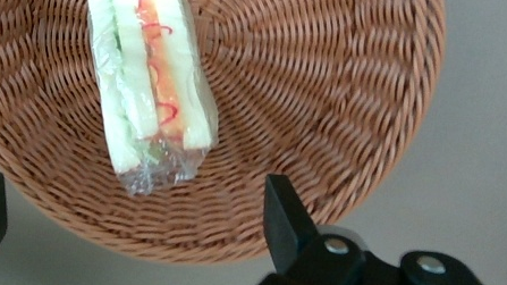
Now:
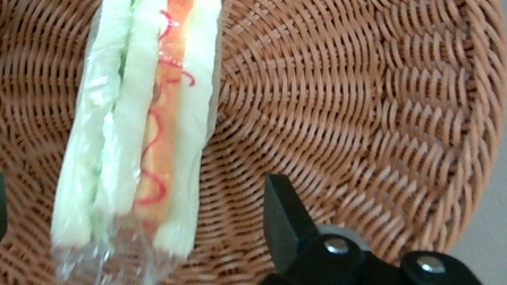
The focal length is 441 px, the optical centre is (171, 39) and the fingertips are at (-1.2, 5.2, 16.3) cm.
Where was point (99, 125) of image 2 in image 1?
[115, 86]
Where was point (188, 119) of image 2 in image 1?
[174, 56]
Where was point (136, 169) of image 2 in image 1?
[152, 104]
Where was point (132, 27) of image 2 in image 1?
[115, 13]
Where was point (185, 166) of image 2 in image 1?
[182, 87]
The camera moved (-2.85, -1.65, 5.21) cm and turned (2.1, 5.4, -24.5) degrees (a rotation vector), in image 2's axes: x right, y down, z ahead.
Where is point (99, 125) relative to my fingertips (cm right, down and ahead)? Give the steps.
Same point in image 1: (115, 86)
Lens distortion: small
With the camera's turn undone = (115, 86) rotated by (-2.1, -5.4, 24.5) degrees = (55, 66)
Parallax in y = 66 - 125 = -59 px
Pixels from centre = 66 - 39 = 27 px
Depth = (focal length * move down - pixels from centre * move ahead) / parallax = (441 * (-1.65) - 27 * 5.21) / (-59) = (-727.65 - 140.67) / (-59) = -868.32 / (-59) = 14.7 cm
Right of the camera = (x - centre x) * depth / focal length = (99 - 171) * 14.7 / 441 = -2.4 cm
Down from the camera = (y - centre y) * depth / focal length = (125 - 39) * 14.7 / 441 = 2.9 cm
From the fingertips = (right, down, depth) - fingertips = (-2.4, 2.9, 14.7) - (-1.2, 5.2, 16.3) = (-1.2, -2.3, -1.6) cm
If I closed now, would that point be between the fingertips? no
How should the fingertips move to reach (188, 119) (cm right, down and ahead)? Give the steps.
Same point in image 1: (174, 56)
Lens distortion: small
With the camera's turn undone = (174, 56) rotated by (-2.1, -5.4, 24.5) degrees = (123, 63)
Parallax in x = 123 - 188 = -65 px
Pixels from centre = 123 - 171 = -48 px
Depth = (focal length * move right - pixels from centre * move ahead) / parallax = (441 * (-2.85) - (-48) * 5.21) / (-65) = (-1256.85 - (-250.08)) / (-65) = -1006.77 / (-65) = 15.5 cm
Right of the camera = (x - centre x) * depth / focal length = (188 - 171) * 15.5 / 441 = 0.6 cm
Down from the camera = (y - centre y) * depth / focal length = (119 - 39) * 15.5 / 441 = 2.8 cm
From the fingertips = (right, down, depth) - fingertips = (0.6, 2.8, 15.5) - (-1.2, 5.2, 16.3) = (1.8, -2.4, -0.8) cm
If I closed now, would that point be between the fingertips? no
